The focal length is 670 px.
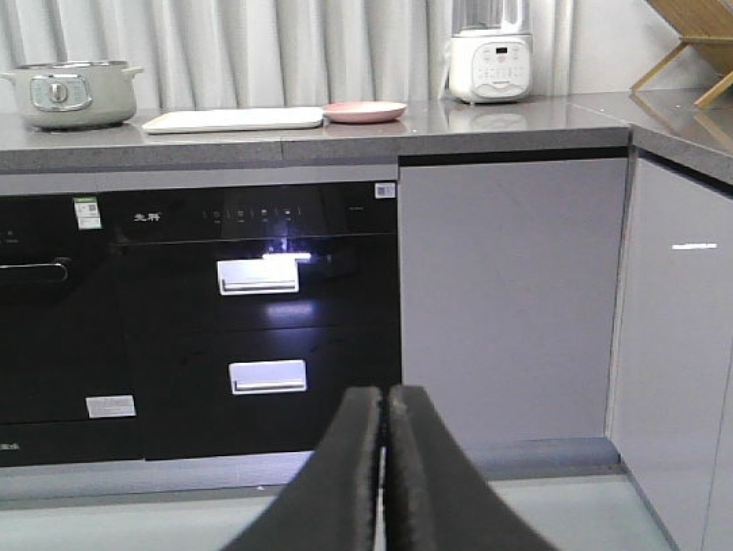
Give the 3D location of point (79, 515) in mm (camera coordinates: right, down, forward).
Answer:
(-655, 547, 1573)

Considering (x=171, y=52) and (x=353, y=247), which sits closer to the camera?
(x=353, y=247)

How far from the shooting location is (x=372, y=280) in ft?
4.659

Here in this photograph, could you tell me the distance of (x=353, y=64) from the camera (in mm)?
1872

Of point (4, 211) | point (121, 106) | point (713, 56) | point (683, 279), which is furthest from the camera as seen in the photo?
point (713, 56)

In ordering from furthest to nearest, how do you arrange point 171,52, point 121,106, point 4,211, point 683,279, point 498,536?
point 171,52, point 121,106, point 4,211, point 683,279, point 498,536

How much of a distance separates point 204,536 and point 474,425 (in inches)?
25.20

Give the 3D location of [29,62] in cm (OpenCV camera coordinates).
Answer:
(-91.2, -57.6, 185.7)

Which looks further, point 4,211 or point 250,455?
point 250,455

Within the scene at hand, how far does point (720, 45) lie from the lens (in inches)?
62.97

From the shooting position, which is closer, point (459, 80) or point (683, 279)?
point (683, 279)

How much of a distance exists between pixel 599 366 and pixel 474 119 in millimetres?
617

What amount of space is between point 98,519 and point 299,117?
101.7 cm

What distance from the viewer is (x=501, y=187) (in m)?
1.342

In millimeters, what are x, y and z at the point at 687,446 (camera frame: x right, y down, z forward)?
(553, 294, 1155)

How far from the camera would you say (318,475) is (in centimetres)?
8.6

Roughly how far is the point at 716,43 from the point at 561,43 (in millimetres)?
387

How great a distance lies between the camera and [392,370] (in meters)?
1.497

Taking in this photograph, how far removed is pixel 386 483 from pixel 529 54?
5.660 feet

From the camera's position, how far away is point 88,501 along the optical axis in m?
1.606

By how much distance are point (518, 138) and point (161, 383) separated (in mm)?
923

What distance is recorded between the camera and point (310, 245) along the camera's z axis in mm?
1390

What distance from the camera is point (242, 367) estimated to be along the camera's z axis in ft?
4.887
